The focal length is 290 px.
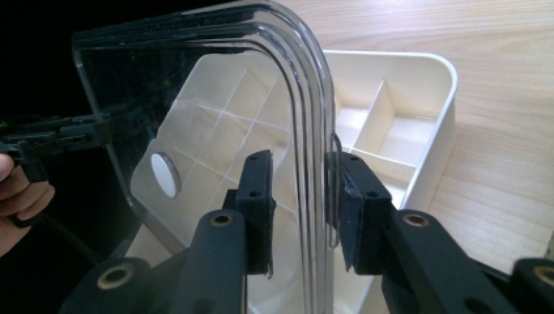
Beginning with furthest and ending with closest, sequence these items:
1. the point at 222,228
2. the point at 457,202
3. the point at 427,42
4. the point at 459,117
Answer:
the point at 427,42 > the point at 459,117 > the point at 457,202 > the point at 222,228

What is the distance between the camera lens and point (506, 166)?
0.646 ft

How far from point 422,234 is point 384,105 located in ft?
0.626

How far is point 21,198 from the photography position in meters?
0.287

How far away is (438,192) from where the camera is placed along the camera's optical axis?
215mm

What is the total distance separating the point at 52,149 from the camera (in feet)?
0.898

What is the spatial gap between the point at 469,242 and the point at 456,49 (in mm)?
167

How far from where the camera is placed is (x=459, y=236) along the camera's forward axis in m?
0.197

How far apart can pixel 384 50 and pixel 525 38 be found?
11.2cm

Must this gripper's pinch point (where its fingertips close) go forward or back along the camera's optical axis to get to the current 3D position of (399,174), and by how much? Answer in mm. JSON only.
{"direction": "forward", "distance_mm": 106}

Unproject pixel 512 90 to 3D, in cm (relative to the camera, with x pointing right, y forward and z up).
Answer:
(17.8, 21.2, 4.9)

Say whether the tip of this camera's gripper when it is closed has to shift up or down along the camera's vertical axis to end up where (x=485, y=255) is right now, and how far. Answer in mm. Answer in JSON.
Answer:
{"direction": "down", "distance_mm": 59}

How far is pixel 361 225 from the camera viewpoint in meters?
0.076

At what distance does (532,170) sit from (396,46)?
0.165 m

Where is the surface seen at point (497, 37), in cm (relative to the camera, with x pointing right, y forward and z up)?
(18.3, 23.3, 9.8)

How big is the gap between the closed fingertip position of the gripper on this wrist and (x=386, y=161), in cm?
11.3

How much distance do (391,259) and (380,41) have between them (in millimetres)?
287

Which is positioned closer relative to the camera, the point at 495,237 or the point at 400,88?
the point at 495,237

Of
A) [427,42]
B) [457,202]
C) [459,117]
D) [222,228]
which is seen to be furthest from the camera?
[427,42]

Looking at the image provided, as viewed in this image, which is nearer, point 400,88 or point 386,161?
point 386,161

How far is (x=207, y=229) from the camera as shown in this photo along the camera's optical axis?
66 millimetres

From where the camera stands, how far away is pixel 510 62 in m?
0.221

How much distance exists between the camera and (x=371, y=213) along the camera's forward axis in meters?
0.074

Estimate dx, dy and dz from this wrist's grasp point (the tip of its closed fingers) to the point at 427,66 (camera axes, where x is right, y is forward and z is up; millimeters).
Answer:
(91, 74, 66)

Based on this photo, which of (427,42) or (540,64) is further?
(427,42)

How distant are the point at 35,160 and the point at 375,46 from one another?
0.359m

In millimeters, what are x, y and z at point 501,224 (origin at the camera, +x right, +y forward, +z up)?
(149, 187, -45)
